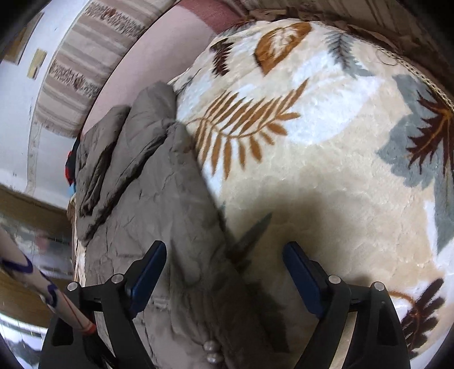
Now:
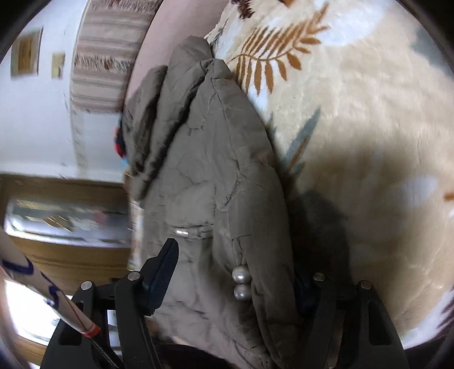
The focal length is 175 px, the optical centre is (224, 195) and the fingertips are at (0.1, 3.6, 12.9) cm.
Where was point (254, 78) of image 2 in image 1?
[211, 153]
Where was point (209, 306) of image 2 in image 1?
[171, 365]
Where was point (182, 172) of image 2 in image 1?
[130, 234]
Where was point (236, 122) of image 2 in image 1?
[194, 217]
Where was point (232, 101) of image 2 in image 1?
[189, 188]
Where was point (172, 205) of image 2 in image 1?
[120, 264]
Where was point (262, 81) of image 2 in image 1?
[219, 161]
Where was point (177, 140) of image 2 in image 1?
[128, 197]
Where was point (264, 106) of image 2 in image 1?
[217, 190]
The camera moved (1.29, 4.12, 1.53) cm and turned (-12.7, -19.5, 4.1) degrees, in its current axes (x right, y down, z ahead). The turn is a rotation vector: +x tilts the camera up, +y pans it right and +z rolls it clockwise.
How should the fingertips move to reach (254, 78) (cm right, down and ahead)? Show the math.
Same point in image 1: (211, 153)
Lens distortion: too large to triangulate
Depth ≈ 16.7 cm
Right of the camera ≈ 3.5 cm
Down from the camera ≈ -13.6 cm
From the fingertips = (right, down, depth) - fingertips = (3.5, -13.6, 16.7) - (0.1, 3.6, 12.9) = (3.4, -17.2, 3.8) cm
Between the fingers? no
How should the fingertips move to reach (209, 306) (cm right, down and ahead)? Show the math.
Same point in image 1: (171, 365)
Lens distortion: too large to triangulate
Depth ≈ 11.0 cm
Right of the camera ≈ -1.1 cm
Down from the camera ≈ 8.1 cm
From the fingertips = (right, down, depth) - fingertips = (-1.1, 8.1, 11.0) - (0.1, 3.6, 12.9) = (-1.2, 4.5, -1.9) cm
Between the fingers? no
